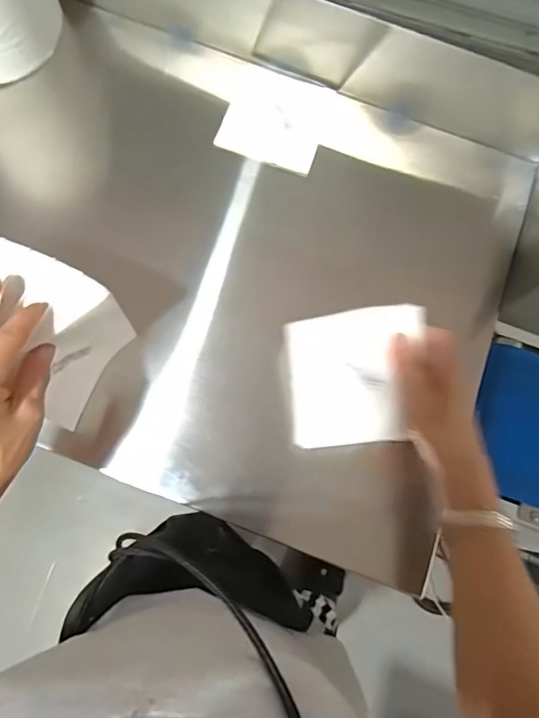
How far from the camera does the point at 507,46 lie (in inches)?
64.55

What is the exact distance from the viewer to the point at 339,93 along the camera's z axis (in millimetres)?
576

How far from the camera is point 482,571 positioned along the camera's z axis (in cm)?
35.6

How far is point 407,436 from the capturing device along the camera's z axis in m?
0.411

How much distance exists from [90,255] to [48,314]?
433 millimetres

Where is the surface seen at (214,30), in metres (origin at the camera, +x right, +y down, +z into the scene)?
(-0.068, -0.402, 0.587)

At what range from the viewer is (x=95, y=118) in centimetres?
68.5

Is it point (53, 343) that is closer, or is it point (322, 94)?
point (53, 343)

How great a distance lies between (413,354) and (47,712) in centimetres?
34.3

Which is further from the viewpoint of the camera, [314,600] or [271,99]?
[314,600]

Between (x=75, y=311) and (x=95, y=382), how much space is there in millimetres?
115

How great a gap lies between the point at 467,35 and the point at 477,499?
1774 millimetres

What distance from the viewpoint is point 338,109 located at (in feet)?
1.914

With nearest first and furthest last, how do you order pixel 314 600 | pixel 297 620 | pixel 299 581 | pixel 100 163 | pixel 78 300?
pixel 78 300, pixel 297 620, pixel 100 163, pixel 314 600, pixel 299 581

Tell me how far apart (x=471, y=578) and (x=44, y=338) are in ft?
1.218

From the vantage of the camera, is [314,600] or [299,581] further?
[299,581]

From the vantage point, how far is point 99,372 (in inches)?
18.39

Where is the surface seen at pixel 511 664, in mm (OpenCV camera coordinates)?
(163, 206, 323)

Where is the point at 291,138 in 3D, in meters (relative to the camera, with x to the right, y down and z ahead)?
(0.025, -0.258, 0.559)

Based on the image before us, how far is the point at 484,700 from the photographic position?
1.077ft

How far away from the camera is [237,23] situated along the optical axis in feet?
1.849

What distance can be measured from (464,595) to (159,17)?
28.66 inches

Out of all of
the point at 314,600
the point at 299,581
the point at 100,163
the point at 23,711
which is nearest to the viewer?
the point at 23,711
